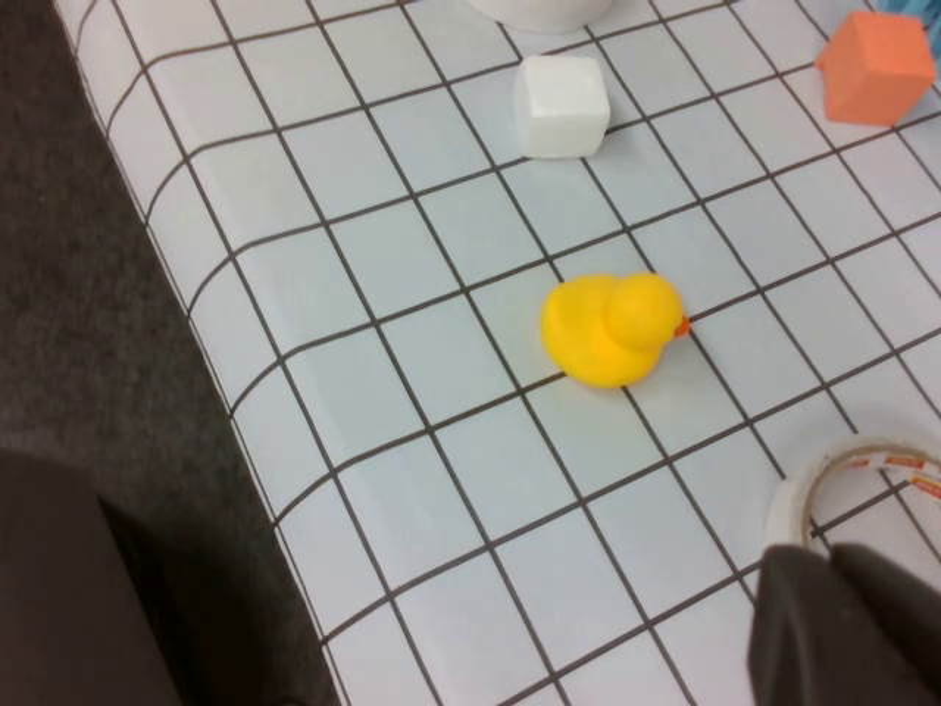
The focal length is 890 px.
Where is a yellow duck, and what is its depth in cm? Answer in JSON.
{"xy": [609, 327], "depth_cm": 34.8}
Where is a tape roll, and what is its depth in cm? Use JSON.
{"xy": [791, 503], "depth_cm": 32.7}
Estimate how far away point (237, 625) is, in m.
0.975
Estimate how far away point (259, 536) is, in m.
1.013
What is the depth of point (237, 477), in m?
1.035
